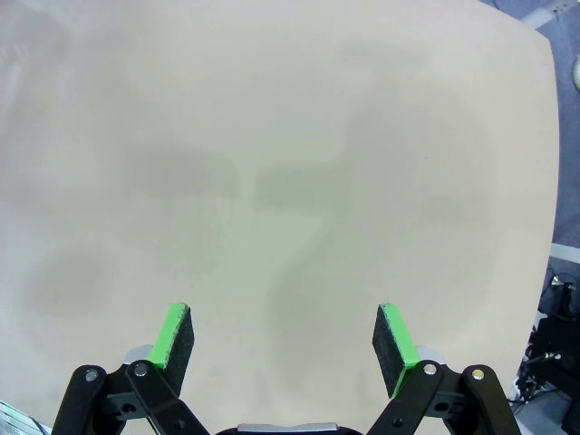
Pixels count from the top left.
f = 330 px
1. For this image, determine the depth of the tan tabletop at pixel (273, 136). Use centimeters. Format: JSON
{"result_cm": 27.5}
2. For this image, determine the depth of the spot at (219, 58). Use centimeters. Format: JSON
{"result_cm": 26.8}
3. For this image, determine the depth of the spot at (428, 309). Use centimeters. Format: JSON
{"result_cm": 29.2}
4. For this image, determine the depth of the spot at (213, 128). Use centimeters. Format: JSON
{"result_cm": 27.3}
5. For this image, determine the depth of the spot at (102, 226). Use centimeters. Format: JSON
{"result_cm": 27.5}
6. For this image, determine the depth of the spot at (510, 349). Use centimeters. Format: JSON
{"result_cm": 30.1}
